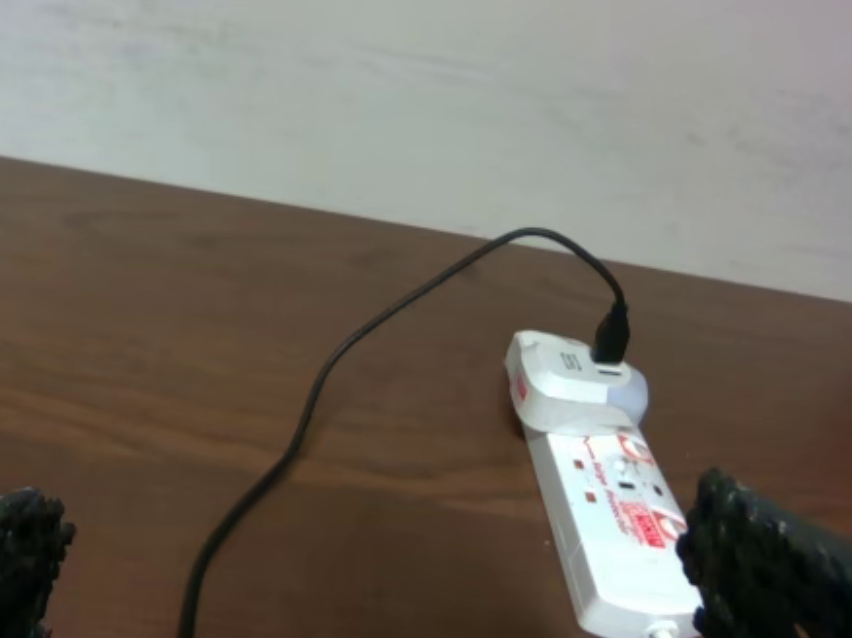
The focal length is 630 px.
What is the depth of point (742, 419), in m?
0.428
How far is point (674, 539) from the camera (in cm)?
28.9
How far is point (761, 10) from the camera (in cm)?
51.3
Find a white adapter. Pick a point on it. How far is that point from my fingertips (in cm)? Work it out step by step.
Where the fingertips would meet: at (354, 544), depth ≈ 9.5 cm
White adapter: at (580, 399), depth ≈ 33.6 cm
Ahead = object depth − fingertip depth = 33.6 − 9.5 = 24.1 cm
Right of the fingertips ≈ 12.0 cm
Down from the fingertips ≈ 1.2 cm
Straight-line distance = √(ahead² + right² + down²) = √(24.1² + 12.0² + 1.2²) = 26.9 cm
